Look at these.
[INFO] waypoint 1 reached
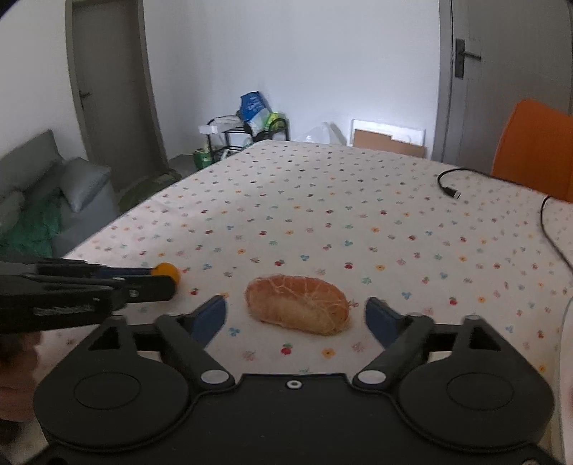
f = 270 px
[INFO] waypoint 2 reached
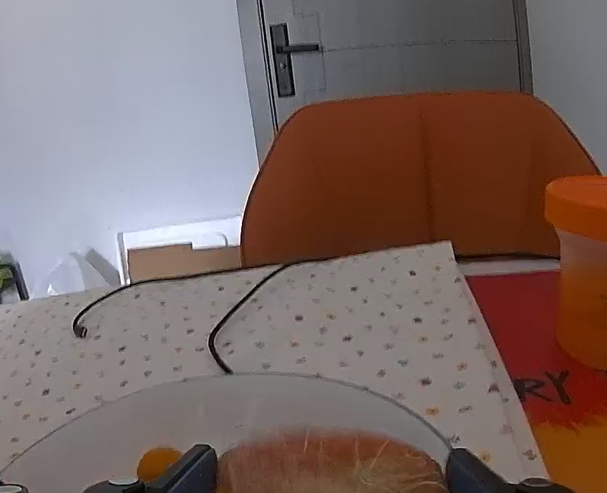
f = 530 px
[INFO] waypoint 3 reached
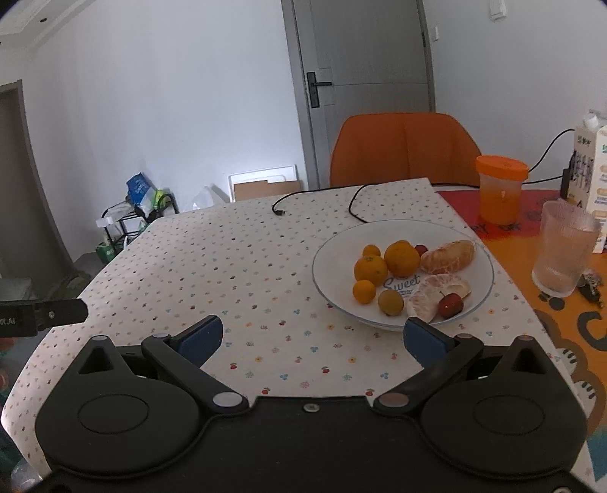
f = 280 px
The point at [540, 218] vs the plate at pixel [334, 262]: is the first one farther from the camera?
Yes.
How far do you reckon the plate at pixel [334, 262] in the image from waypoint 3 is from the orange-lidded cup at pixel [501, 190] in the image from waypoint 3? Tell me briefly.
approx 1.0 feet
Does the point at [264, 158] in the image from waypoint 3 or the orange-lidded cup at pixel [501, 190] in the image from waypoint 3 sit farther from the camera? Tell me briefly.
The point at [264, 158] in the image from waypoint 3, I'd say.
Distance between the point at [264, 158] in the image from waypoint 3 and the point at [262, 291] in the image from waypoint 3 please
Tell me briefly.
About 5.2 feet.
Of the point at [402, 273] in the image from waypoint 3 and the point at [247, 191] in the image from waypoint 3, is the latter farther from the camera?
Yes.
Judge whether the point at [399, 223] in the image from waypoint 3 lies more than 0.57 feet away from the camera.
Yes.
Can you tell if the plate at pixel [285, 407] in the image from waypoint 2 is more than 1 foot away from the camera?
No.
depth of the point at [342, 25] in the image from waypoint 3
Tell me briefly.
About 4.3 feet from the camera.
